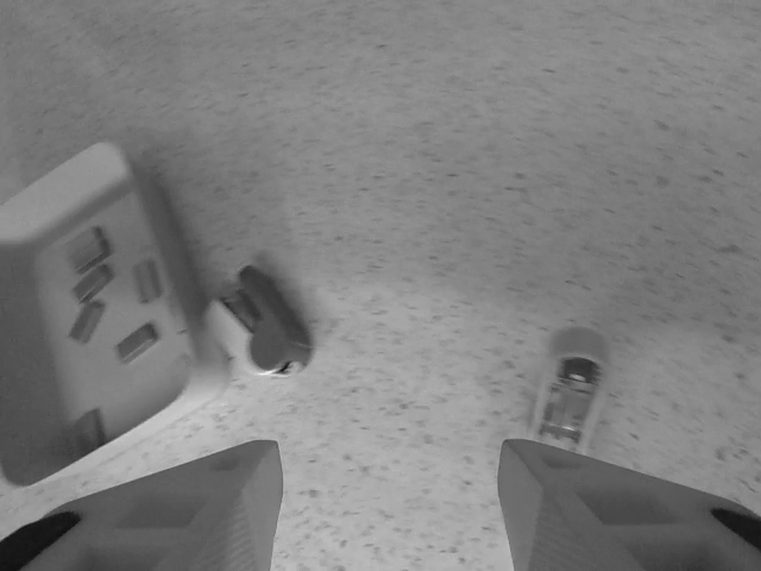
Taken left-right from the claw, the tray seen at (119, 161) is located 6.9 in left.
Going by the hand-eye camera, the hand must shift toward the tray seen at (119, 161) up.
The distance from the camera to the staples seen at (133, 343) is 11.5 in.
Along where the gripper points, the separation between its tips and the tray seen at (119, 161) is 9.5 in.
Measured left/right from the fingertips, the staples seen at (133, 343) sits 6.3 in left.
